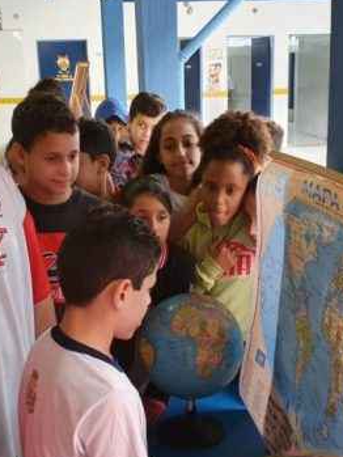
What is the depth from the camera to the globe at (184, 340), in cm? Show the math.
Edge pixels: (189, 293), (189, 401)
Physical span across the view ~ 30.5 cm
Apparent span = 401 - 293 = 108 px
Focal length ~ 630 px
Depth = focal length * physical span / apparent span = 630 * 30.5 / 108 = 177.9 cm
